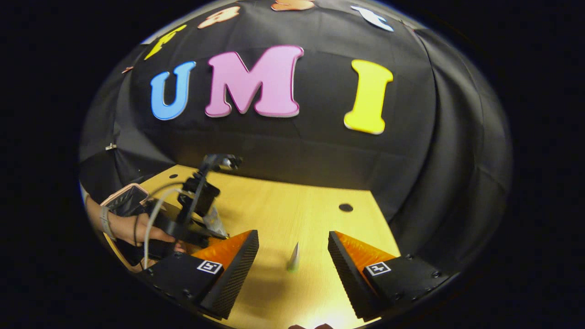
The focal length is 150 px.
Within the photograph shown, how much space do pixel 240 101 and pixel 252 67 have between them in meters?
0.150

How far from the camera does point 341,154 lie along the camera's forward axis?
0.521 metres

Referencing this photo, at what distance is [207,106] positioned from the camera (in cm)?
46.7

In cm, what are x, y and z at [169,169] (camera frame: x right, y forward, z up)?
(-78.6, 68.6, -3.1)

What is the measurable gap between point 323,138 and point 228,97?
0.387 meters

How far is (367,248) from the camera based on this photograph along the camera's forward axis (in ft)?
0.301

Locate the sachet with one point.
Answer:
(215, 223)

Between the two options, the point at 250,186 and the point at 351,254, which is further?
the point at 250,186

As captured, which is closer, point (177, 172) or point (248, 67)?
point (248, 67)

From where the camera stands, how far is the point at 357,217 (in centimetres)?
43.7

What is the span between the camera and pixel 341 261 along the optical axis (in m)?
0.085

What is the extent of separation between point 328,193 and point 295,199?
0.148 metres

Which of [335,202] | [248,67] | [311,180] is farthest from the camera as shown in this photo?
[311,180]

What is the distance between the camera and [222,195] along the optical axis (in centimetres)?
53.4

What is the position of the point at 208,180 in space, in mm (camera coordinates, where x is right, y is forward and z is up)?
(-414, 631, -85)

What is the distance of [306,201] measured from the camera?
1.736 feet

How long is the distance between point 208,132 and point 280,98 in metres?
0.341

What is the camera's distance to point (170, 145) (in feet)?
1.992
